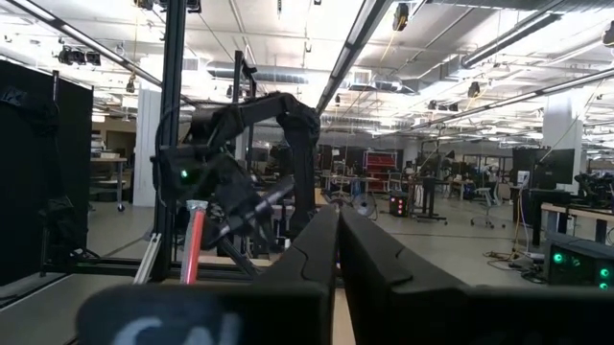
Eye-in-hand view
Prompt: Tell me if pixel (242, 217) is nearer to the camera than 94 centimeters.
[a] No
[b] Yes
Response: [b] Yes

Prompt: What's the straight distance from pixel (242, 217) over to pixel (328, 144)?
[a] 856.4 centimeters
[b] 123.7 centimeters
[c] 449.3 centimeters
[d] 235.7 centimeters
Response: [c] 449.3 centimeters

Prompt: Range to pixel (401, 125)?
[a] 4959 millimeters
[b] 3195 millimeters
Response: [a] 4959 millimeters

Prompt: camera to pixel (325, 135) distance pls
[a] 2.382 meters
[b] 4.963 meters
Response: [b] 4.963 meters

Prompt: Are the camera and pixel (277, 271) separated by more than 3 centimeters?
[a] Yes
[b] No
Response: [a] Yes

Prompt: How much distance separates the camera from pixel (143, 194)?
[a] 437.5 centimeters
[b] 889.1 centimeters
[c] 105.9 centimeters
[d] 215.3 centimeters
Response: [a] 437.5 centimeters

